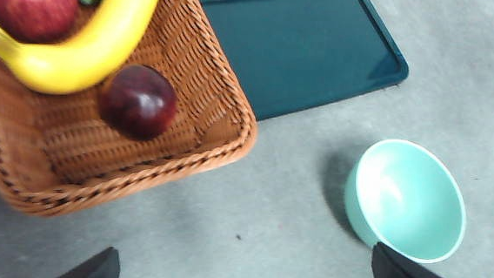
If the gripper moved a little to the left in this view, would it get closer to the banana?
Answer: Yes.
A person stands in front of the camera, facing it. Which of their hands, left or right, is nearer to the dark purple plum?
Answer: Right.
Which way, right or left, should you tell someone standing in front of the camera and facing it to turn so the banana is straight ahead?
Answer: Right.
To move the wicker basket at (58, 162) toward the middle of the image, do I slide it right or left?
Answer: Right.
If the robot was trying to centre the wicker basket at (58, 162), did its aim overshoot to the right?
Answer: Yes.
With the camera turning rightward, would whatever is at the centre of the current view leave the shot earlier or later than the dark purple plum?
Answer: Later.
